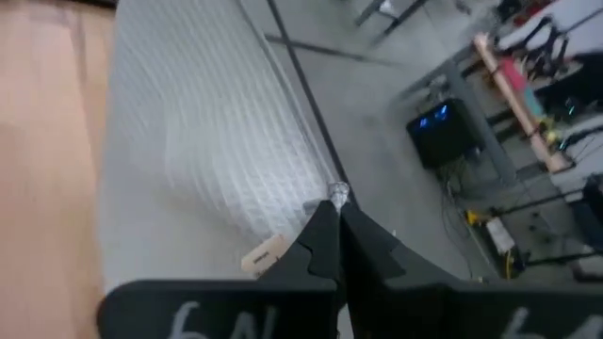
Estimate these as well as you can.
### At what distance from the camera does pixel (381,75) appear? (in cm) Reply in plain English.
The depth of pixel (381,75) is 300.3 cm.

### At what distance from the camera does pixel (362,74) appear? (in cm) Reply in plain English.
The depth of pixel (362,74) is 280.6 cm.

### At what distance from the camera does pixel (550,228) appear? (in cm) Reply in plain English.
The depth of pixel (550,228) is 323.6 cm.

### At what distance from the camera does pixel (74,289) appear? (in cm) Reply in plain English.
The depth of pixel (74,289) is 37.5 cm.

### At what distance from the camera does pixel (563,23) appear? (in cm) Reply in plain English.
The depth of pixel (563,23) is 285.5 cm.

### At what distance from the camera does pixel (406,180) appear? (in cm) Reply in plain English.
The depth of pixel (406,180) is 253.1 cm.

